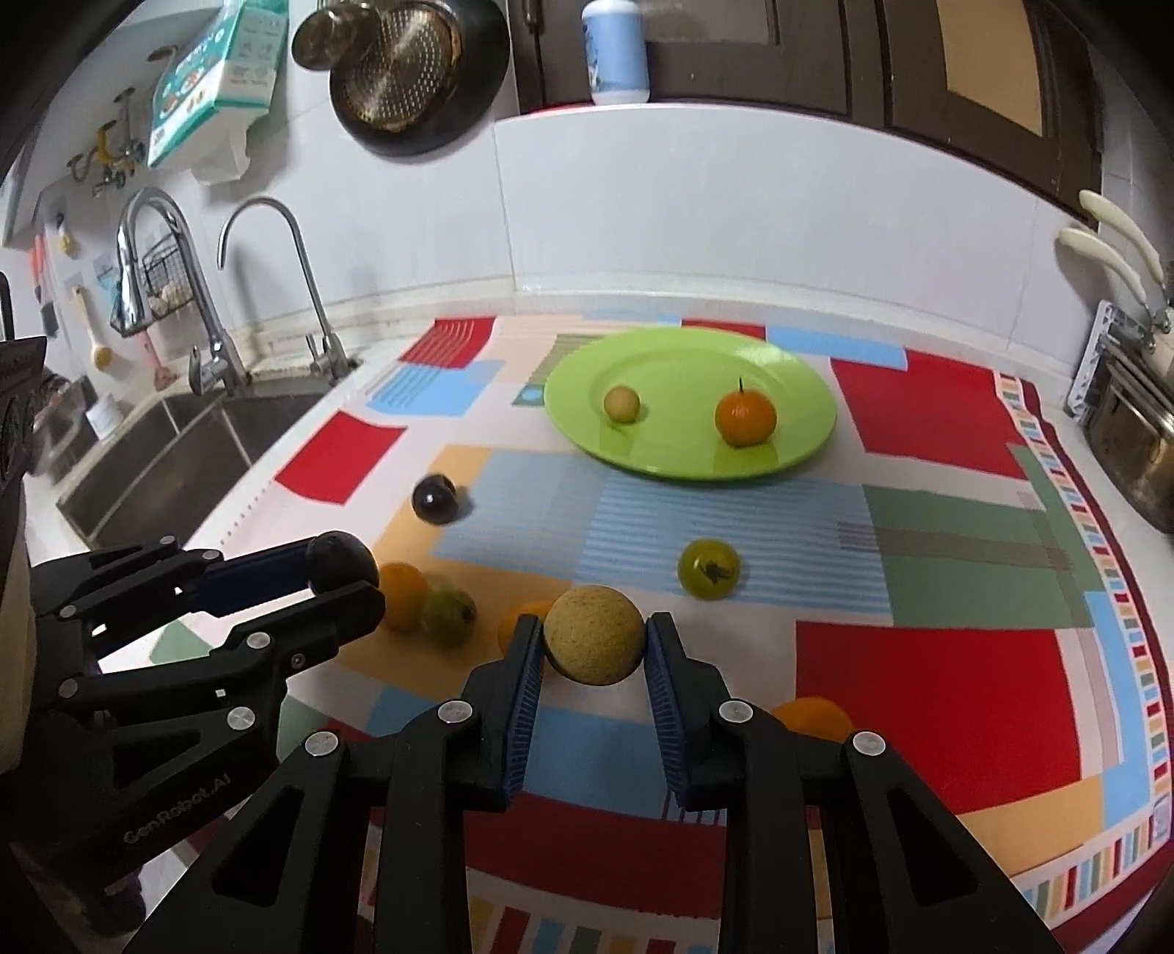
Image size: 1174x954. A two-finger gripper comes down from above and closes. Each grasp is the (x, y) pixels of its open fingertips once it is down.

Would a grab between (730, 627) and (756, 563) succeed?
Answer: No

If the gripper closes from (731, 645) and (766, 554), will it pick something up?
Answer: No

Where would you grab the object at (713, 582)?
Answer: [[674, 630], [734, 539]]

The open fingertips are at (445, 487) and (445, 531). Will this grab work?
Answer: Yes

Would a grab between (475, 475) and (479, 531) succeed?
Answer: No

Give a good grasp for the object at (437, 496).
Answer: [[402, 526], [475, 494]]

